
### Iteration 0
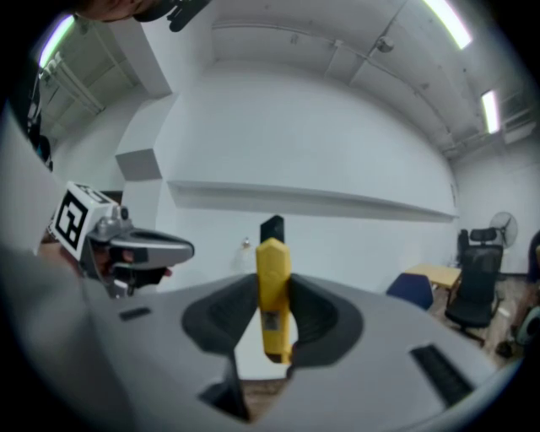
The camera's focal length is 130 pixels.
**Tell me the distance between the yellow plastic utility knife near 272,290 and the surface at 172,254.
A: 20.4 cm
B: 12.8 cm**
B


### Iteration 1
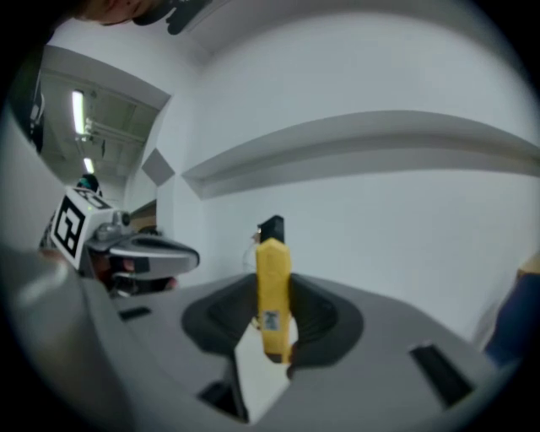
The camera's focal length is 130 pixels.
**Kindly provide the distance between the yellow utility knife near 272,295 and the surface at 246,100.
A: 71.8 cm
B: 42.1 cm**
A

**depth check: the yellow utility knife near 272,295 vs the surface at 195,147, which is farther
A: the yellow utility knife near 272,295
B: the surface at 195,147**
B

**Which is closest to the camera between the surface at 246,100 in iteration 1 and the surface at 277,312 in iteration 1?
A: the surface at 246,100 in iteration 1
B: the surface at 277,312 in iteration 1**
B

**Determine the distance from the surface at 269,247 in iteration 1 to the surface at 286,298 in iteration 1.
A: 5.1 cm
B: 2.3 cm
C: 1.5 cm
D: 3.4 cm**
A

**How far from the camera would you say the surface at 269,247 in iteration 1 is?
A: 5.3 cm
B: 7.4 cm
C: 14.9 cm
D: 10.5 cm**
D

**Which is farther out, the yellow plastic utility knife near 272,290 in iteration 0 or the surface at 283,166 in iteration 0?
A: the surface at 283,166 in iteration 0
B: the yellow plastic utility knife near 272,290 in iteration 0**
A

